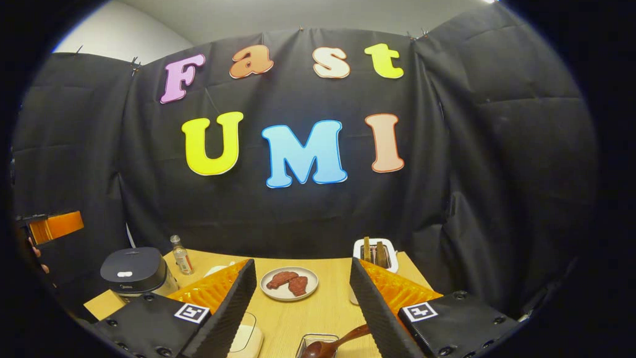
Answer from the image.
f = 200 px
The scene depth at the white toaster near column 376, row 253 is 20 inches.
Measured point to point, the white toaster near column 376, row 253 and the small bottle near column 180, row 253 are 27 inches apart.
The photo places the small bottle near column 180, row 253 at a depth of 23 inches.
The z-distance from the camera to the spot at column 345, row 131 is 34 inches.
